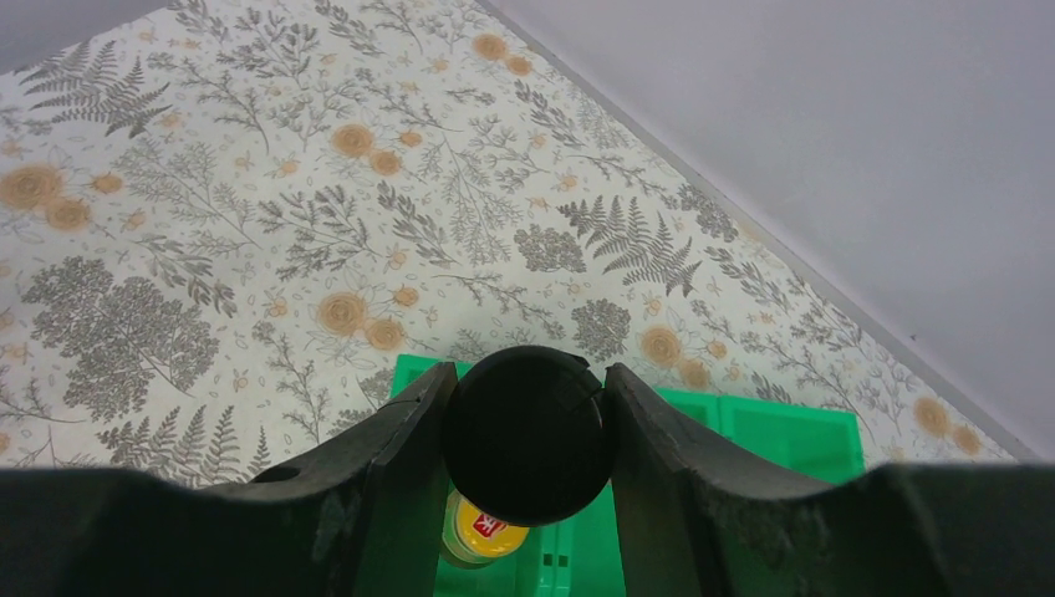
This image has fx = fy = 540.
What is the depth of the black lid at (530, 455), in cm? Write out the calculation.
Real size: about 3.9 cm
Edge pixels: (506, 350), (546, 522)
Size in pixels = sqrt((546 - 506)^2 + (522 - 350)^2) = 177 px
Distance from the camera = focal length * real size / size in pixels = 540 * 3.9 / 177 = 11.9 cm
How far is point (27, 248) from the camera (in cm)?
42.6
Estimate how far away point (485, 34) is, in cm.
61.7
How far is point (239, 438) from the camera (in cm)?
40.4
